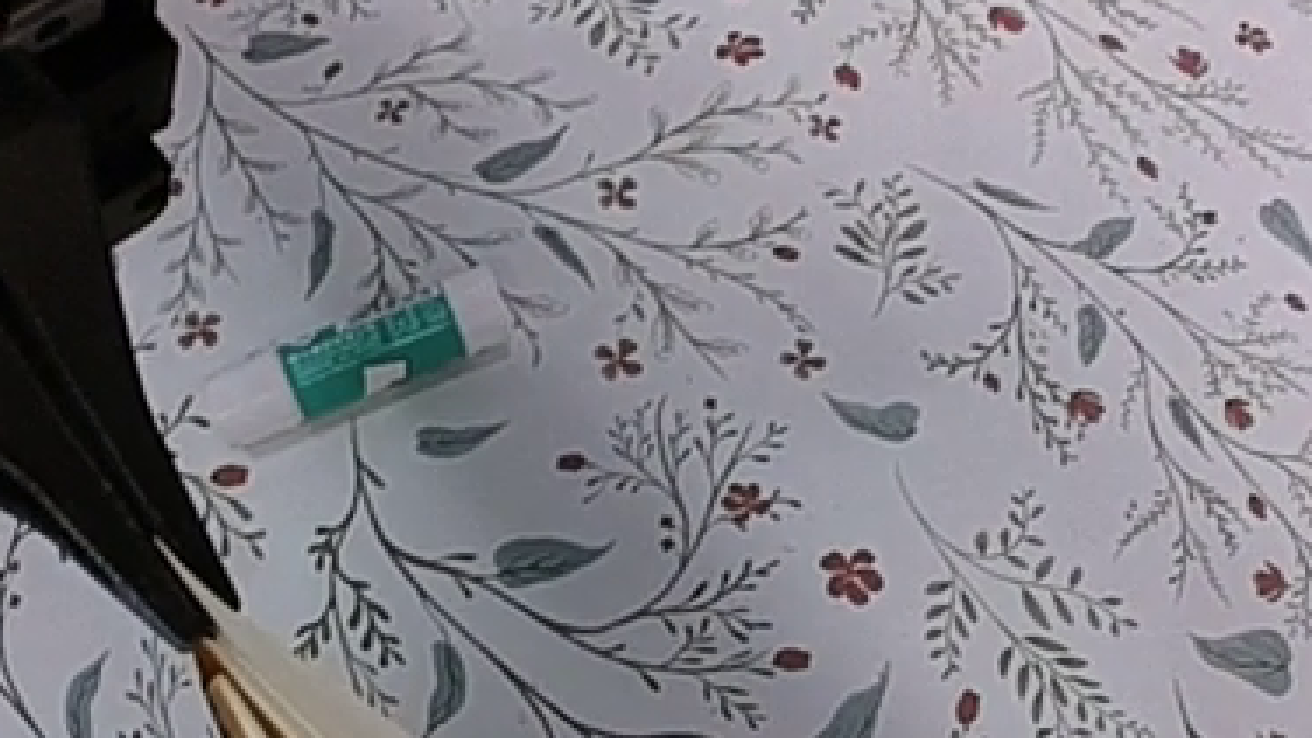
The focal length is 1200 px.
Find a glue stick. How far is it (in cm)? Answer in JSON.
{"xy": [344, 369], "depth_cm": 33.2}
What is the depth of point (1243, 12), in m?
0.402
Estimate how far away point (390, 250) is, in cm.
37.3
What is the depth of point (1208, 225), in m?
0.359
